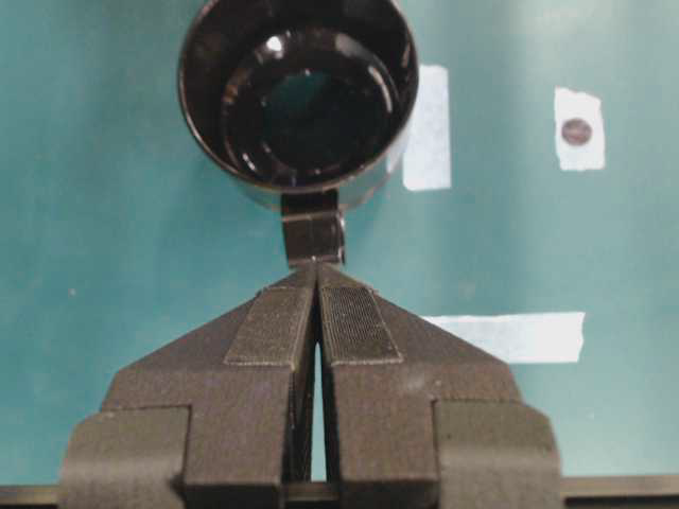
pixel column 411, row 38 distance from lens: 197 millimetres
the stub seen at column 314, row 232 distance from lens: 197 millimetres
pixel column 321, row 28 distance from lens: 242 millimetres
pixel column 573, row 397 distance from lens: 246 millimetres
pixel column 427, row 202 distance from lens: 257 millimetres
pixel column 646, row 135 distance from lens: 253 millimetres
